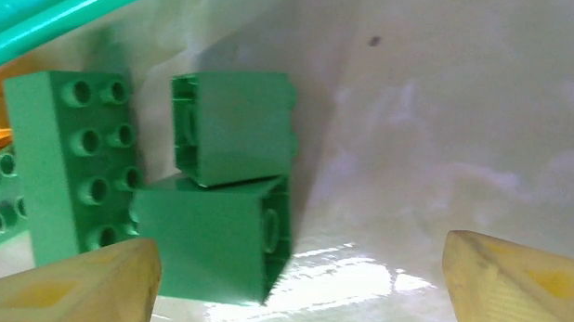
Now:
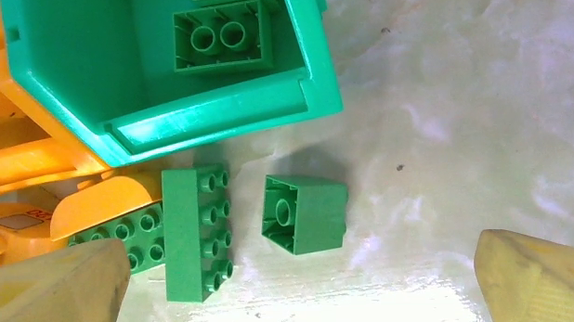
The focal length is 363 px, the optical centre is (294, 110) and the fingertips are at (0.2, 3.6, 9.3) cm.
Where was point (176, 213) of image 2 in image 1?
[30, 142]
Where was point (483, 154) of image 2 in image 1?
out of view
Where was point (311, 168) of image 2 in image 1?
[242, 62]
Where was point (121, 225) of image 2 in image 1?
out of view
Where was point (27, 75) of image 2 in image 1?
out of view
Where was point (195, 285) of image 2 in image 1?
[67, 243]
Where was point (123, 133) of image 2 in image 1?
out of view
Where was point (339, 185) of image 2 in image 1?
[277, 74]
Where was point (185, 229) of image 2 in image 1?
[44, 165]
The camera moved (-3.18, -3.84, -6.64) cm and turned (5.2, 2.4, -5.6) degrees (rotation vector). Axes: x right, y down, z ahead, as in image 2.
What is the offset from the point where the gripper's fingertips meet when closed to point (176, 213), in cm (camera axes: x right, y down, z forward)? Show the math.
Same point in image 1: (30, 142)
Lens distortion: small
With the camera's turn undone = (30, 142) rotated by (-5.2, -2.4, 5.6) degrees = (0, 149)
Parallax in x = 0 - 176 = -176 px
Pixels from centre = 0 - 294 = -294 px
Depth = (focal length * move right - pixels from centre * move ahead) / parallax = (363 * (-3.18) - (-294) * (-6.64)) / (-176) = (-1154.34 - 1952.16) / (-176) = -3106.5 / (-176) = 17.7 cm
Right of the camera = (x - centre x) * depth / focal length = (176 - 294) * 17.7 / 363 = -5.8 cm
Down from the camera = (y - centre y) * depth / focal length = (213 - 110) * 17.7 / 363 = 5.0 cm
From the fingertips = (right, down, depth) - fingertips = (-5.8, 5.0, 17.7) - (0.2, 3.6, 9.3) = (-6.0, 1.4, 8.4) cm
Between the fingers? no
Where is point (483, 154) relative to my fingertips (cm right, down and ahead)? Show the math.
Same point in image 1: out of view, so can't triangulate
Estimated depth ≈ 17.7 cm
Right of the camera = (x - centre x) * depth / focal length = (483 - 294) * 17.7 / 363 = 9.2 cm
Down from the camera = (y - centre y) * depth / focal length = (154 - 110) * 17.7 / 363 = 2.1 cm
From the fingertips = (right, down, depth) - fingertips = (9.2, 2.1, 17.7) - (0.2, 3.6, 9.3) = (9.0, -1.5, 8.4) cm
Between the fingers? no
